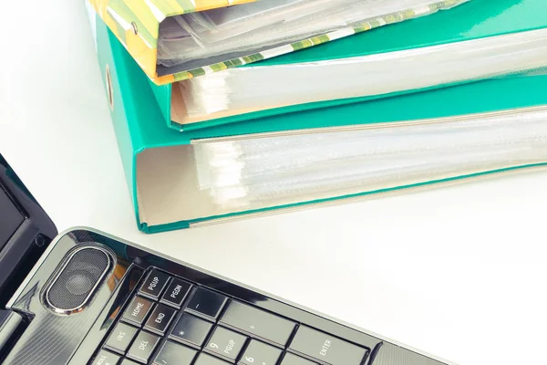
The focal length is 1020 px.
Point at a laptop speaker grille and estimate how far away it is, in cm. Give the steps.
Location: (77, 279)
Edges: (54, 308), (102, 250)
Span in the image = √((102 - 54)² + (308 - 250)²) = 75 px
True span ≈ 3.8 cm
Depth = focal length × true span / span in the image = 1020 × 3.8 / 75 = 51.7 cm
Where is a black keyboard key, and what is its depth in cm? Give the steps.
Location: (258, 323)
Edges: (224, 312), (291, 334)
Span in the image = √((291 - 224)² + (334 - 312)²) = 71 px
True span ≈ 3.5 cm
Depth = focal length × true span / span in the image = 1020 × 3.5 / 71 = 50.3 cm
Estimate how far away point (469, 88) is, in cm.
56.4
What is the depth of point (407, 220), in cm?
57.5
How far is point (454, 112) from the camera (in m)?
0.55
